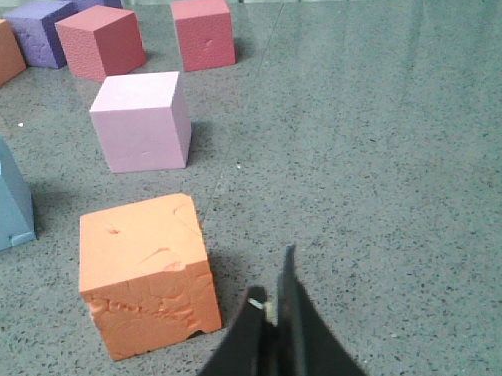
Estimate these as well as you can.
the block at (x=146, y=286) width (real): 6.2 centimetres
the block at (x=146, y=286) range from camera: 24.7 centimetres
